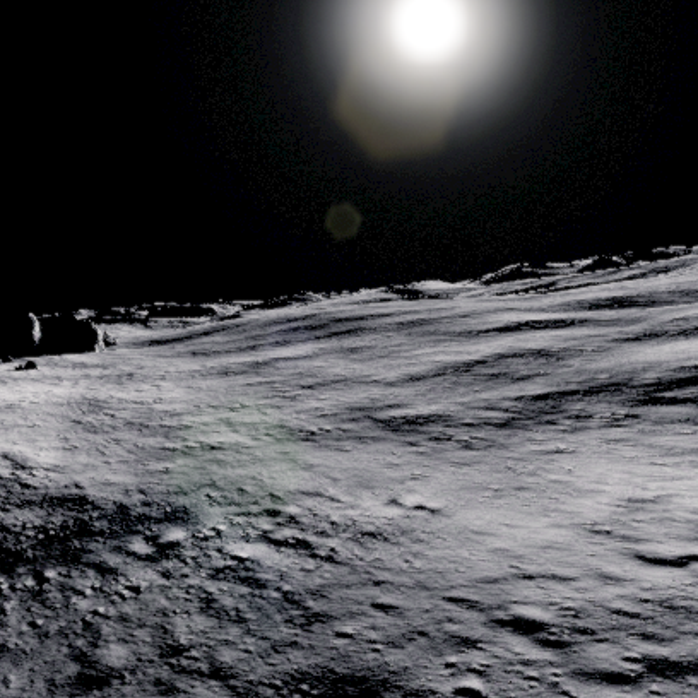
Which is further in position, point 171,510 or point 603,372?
point 603,372

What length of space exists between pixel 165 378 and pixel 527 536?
50822mm

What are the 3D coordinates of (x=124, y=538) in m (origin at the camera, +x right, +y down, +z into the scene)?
(-8.58, 7.06, 21.47)

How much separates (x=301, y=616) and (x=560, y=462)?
44.7 ft

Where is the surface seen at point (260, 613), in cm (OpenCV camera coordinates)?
(-247, 714, 1605)

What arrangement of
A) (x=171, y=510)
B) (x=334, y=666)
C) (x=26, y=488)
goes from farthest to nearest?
1. (x=26, y=488)
2. (x=171, y=510)
3. (x=334, y=666)

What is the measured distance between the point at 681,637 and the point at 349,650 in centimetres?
717

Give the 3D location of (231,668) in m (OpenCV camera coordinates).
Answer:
(-2.83, 7.47, 14.02)

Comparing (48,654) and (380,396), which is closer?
(48,654)

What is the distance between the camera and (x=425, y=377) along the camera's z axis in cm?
4551

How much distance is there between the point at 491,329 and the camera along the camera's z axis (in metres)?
70.2

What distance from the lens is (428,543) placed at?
18.7 meters

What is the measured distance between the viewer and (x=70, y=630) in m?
16.3

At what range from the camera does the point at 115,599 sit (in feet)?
57.4

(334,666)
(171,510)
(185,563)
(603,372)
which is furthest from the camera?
(603,372)

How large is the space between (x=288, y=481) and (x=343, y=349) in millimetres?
46041

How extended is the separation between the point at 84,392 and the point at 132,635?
41485 mm

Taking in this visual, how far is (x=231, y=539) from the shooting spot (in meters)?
20.5

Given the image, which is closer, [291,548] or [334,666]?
[334,666]

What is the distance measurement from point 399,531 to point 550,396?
63.3 feet

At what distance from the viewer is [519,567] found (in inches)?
653

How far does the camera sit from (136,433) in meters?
35.7

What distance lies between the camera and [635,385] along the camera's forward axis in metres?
34.3
